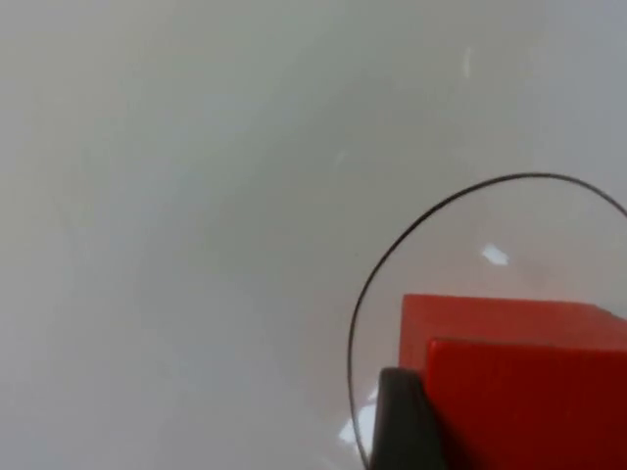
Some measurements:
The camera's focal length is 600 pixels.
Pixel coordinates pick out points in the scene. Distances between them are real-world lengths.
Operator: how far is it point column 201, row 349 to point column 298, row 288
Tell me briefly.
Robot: About 0.030 m.
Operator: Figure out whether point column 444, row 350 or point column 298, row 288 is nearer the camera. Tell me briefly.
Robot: Point column 444, row 350 is nearer the lens.
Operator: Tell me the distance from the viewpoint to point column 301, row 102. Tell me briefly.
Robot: 0.146 m or so.
